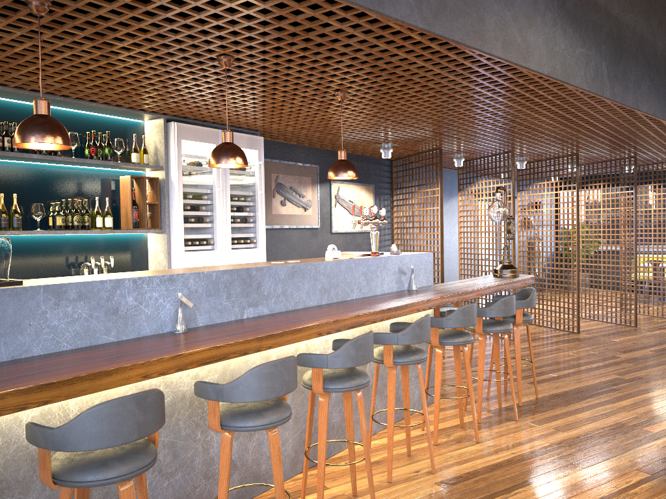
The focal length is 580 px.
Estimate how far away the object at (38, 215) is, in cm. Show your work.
Edges: (38, 203), (38, 230)
Real size: about 21.2 cm
Size in pixels = 230 - 203 = 27 px
Depth = focal length * real size / size in pixels = 580 * 21.2 / 27 = 455.4 cm
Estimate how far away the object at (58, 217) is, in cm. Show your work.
Edges: (59, 202), (59, 229)
Real size: about 21.6 cm
Size in pixels = 229 - 202 = 27 px
Depth = focal length * real size / size in pixels = 580 * 21.6 / 27 = 464.0 cm
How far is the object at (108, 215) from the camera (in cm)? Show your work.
Edges: (107, 197), (108, 229)
Real size: about 27.8 cm
Size in pixels = sqrt((108 - 107)^2 + (229 - 197)^2) = 32 px
Depth = focal length * real size / size in pixels = 580 * 27.8 / 32 = 503.9 cm
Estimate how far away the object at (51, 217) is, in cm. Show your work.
Edges: (53, 201), (50, 230)
Real size: about 23.3 cm
Size in pixels = sqrt((53 - 50)^2 + (230 - 201)^2) = 29 px
Depth = focal length * real size / size in pixels = 580 * 23.3 / 29 = 466.0 cm
